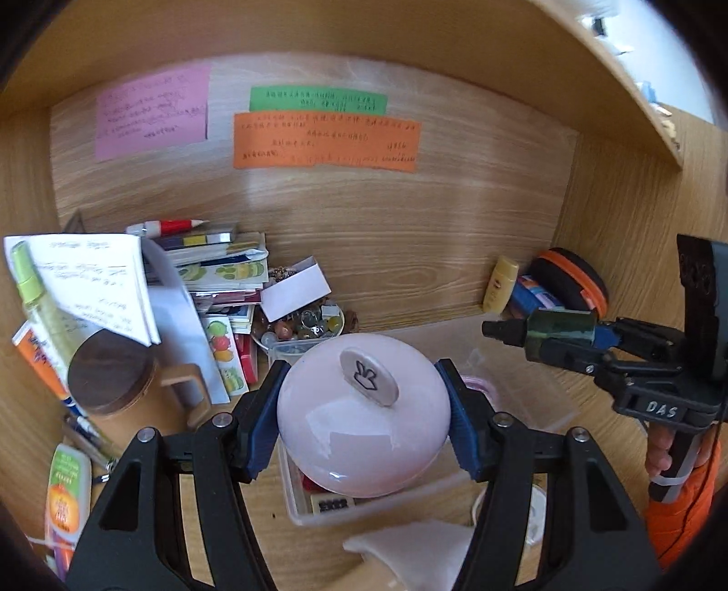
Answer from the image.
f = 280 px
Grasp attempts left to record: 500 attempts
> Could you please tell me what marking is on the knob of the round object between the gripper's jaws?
The knob has a small dark outline drawing that looks like a rabbit's head with two long ears.
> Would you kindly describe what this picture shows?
A black gripper holds a shiny, pale pink rounded object over a cluttered wooden desk with a clear plastic bin, a mug, papers and pens, while a hand holds another black gripper device on the right.
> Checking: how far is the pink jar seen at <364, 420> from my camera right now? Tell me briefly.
The range from the camera to the pink jar seen at <364, 420> is 8 centimeters.
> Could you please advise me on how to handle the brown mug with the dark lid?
Please hold it by its handle and keep it upright, in case there is liquid inside.
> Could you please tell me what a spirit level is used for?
A spirit level is used to check whether a surface is perfectly horizontal or vertical.
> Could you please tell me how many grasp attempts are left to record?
There are 500 attempts left to record.
